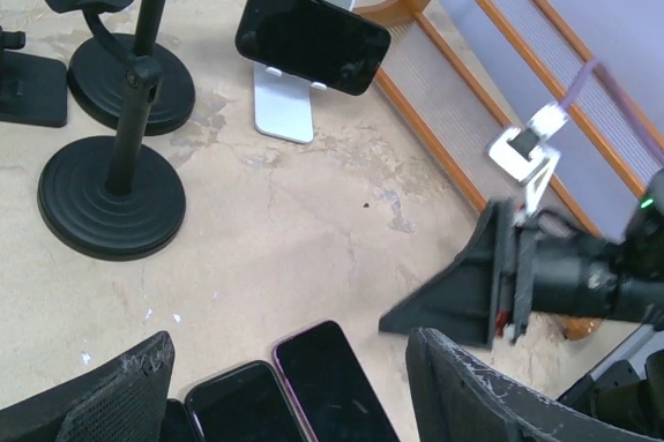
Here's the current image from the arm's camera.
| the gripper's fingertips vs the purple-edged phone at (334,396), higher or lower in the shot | Higher |
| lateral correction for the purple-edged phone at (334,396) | Right |
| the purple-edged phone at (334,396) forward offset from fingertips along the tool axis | 111 mm |
